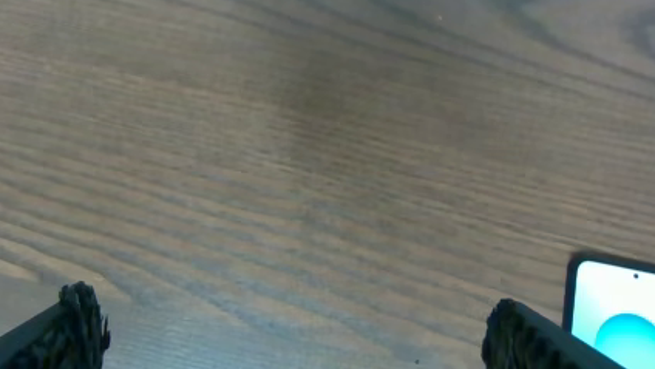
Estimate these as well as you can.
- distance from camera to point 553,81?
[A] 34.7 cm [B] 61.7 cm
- [A]
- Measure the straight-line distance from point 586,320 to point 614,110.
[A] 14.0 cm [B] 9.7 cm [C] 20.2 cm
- [A]
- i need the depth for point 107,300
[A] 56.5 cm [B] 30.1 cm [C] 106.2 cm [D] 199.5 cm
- [B]
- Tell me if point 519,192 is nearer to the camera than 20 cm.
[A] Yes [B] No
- [B]
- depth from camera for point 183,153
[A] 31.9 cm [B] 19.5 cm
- [A]
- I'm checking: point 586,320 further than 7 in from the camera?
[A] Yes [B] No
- [A]
